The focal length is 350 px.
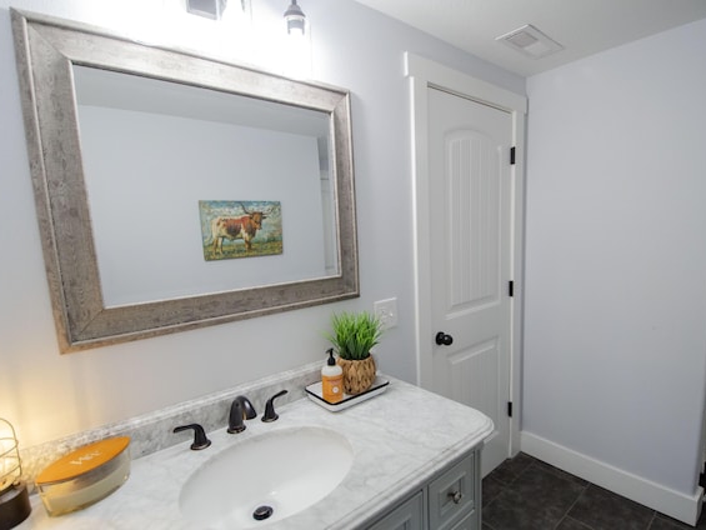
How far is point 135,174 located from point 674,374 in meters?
2.31

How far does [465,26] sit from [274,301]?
1338 millimetres

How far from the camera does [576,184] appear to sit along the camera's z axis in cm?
186

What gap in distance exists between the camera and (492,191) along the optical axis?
6.13 ft

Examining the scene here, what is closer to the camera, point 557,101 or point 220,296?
point 220,296

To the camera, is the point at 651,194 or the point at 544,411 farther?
the point at 544,411

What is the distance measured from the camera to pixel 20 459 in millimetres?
779

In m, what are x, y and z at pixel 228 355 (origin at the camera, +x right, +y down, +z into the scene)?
(-0.38, 0.27, 1.08)

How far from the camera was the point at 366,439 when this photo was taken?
0.95 meters

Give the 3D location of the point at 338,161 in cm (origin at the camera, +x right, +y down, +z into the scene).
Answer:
(-5, -36, 124)

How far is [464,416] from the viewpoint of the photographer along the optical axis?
1.03 meters

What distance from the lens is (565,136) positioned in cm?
189

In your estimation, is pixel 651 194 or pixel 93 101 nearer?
pixel 93 101

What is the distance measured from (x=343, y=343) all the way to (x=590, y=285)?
1.47 metres

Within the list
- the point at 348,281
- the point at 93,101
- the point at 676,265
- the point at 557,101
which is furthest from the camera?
the point at 557,101

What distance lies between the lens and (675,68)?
60.1 inches

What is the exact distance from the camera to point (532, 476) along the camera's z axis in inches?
79.5

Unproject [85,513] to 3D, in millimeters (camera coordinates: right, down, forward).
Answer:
(-549, 510, 745)

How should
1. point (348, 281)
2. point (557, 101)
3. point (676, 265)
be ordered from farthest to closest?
point (557, 101) → point (676, 265) → point (348, 281)

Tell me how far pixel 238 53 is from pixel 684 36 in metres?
1.85

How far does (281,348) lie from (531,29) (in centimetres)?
163

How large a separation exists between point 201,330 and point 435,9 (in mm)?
1399

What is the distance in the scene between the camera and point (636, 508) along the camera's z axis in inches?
68.9
